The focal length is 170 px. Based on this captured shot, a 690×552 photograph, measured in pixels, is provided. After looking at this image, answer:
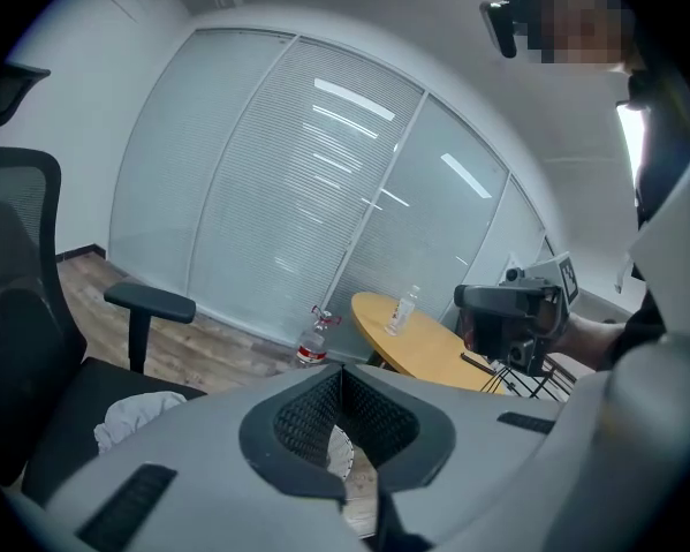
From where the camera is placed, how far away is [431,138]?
1.042 meters

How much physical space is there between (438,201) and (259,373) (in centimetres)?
179.4

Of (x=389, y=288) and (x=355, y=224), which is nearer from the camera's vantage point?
(x=355, y=224)

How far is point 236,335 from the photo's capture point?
1199 mm

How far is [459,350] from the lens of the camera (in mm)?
859

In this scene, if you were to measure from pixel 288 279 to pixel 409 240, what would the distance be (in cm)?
94.7

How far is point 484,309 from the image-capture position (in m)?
0.152

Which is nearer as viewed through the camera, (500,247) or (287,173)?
(287,173)

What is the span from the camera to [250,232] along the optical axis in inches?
43.22

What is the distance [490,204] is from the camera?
1.239 metres

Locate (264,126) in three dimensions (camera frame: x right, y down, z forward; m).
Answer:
(-0.540, -1.021, 0.900)

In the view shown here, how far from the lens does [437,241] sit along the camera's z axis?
1.282 meters

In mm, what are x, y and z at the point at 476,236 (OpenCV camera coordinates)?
(1156, -348, 1309)

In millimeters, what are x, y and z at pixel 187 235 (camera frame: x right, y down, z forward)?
(-1176, -307, 1011)

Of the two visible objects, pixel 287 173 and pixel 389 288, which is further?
pixel 389 288

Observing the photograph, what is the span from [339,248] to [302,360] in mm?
837

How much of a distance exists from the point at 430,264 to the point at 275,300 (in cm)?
125.3

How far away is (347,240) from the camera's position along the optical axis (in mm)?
1212

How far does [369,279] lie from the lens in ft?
4.299

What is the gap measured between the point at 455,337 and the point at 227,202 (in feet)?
6.171

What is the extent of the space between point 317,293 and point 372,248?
530 mm
